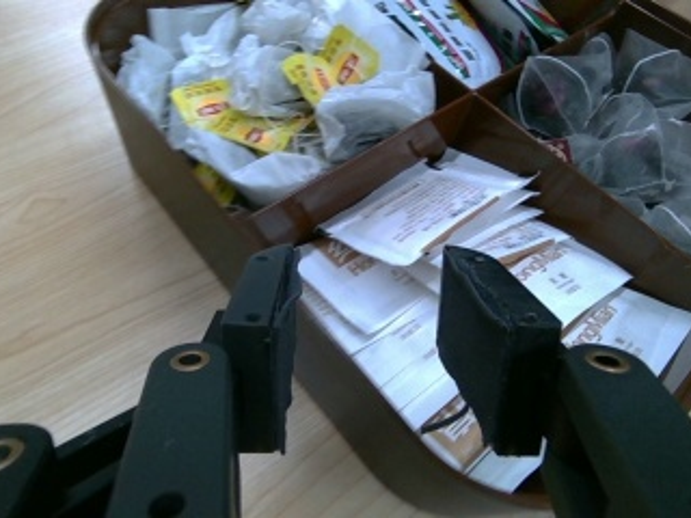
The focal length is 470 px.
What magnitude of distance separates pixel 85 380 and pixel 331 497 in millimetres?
99

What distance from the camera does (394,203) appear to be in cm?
19.0

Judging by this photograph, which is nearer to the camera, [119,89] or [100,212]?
[119,89]

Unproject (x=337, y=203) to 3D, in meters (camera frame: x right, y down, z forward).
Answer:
(-0.003, -0.022, 0.186)

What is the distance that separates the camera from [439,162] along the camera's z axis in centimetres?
22.2

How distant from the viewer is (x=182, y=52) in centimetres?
21.8

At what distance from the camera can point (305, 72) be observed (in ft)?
0.65

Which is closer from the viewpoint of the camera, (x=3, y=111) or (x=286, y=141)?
(x=286, y=141)

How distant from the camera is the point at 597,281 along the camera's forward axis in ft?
0.58

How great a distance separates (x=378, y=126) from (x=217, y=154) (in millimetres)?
71

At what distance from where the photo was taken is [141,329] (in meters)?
0.18

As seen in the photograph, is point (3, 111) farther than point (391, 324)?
Yes

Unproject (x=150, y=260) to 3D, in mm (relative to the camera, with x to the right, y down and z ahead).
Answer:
(-84, 0, 198)

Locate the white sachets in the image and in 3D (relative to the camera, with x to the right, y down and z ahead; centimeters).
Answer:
[432, 210], at (3.3, -1.9, 17.9)

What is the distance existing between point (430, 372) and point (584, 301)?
6.2 centimetres

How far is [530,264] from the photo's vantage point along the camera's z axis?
18.0 cm

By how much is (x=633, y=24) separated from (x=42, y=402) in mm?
324

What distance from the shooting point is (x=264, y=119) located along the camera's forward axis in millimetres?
199
